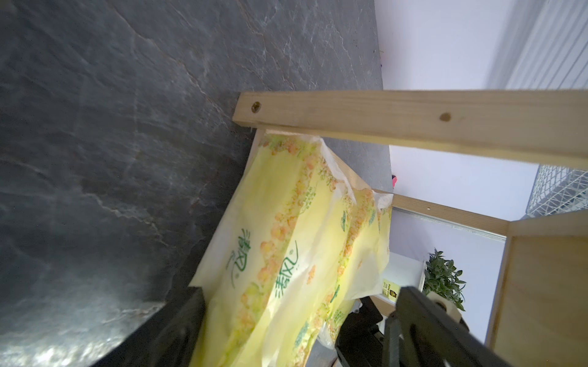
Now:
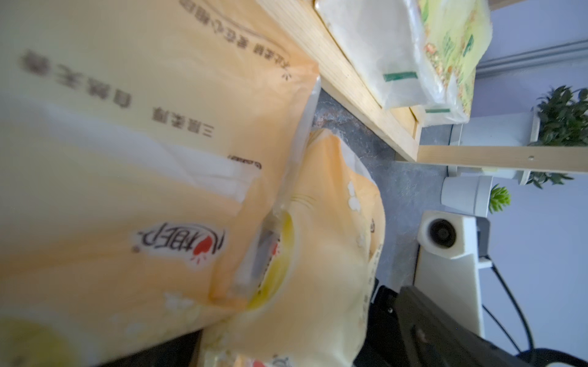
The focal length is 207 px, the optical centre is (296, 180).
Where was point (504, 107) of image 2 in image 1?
[412, 241]
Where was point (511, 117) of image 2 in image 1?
[410, 265]
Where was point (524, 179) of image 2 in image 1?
hidden
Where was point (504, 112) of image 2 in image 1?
[411, 245]
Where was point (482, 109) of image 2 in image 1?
[398, 237]
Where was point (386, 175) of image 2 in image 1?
hidden
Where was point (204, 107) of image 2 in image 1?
out of view
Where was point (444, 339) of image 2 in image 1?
on the gripper
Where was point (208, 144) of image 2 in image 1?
out of view
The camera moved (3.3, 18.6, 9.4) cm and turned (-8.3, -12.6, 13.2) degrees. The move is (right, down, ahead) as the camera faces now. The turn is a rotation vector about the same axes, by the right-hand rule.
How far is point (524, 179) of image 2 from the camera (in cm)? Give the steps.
Same point in image 1: hidden, so can't triangulate
Depth ≈ 45.5 cm
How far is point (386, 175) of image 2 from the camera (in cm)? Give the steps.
Same point in image 1: hidden, so can't triangulate
Depth ≈ 24.7 cm
